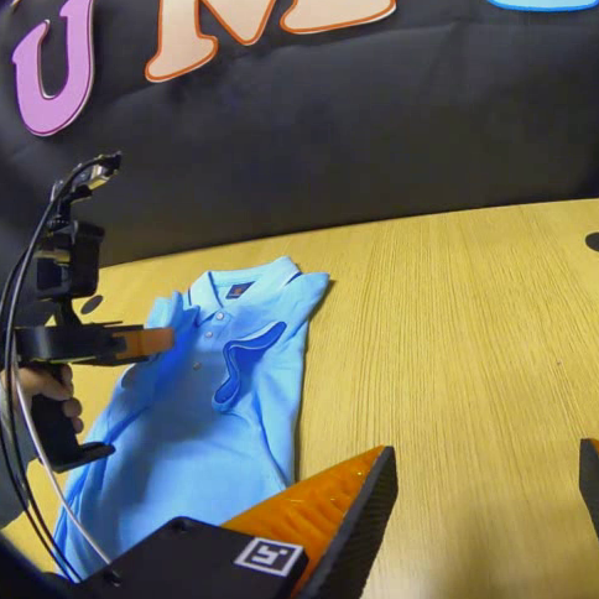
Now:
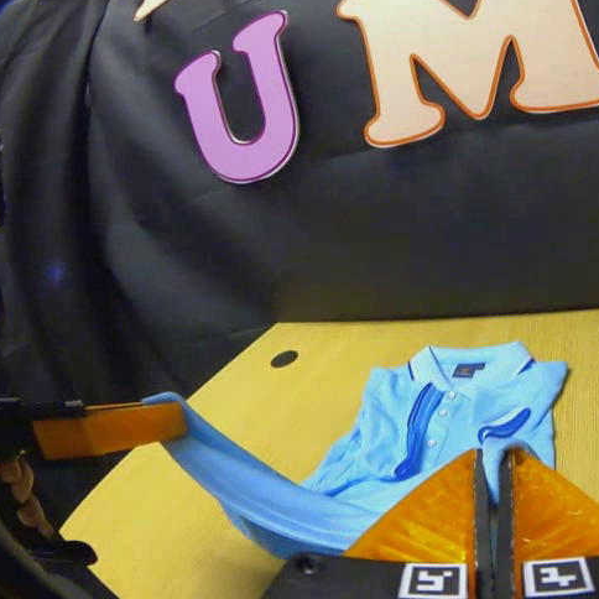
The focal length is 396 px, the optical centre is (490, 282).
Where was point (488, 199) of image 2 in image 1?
[256, 122]
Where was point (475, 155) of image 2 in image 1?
[245, 79]
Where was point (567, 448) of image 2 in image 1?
[317, 361]
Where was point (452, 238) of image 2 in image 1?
[226, 164]
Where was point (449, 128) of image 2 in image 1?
[221, 56]
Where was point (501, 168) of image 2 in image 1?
[268, 90]
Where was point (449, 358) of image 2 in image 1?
[225, 280]
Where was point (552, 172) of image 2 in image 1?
[316, 89]
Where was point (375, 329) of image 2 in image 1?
[171, 266]
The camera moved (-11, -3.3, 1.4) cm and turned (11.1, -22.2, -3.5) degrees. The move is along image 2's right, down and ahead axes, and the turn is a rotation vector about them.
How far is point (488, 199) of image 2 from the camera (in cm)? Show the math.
In image 1: (256, 122)
Lens distortion: too large to triangulate
Depth ≈ 54.9 cm
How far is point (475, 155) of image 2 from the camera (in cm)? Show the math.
In image 1: (245, 79)
Lens distortion: too large to triangulate
Depth ≈ 51.9 cm
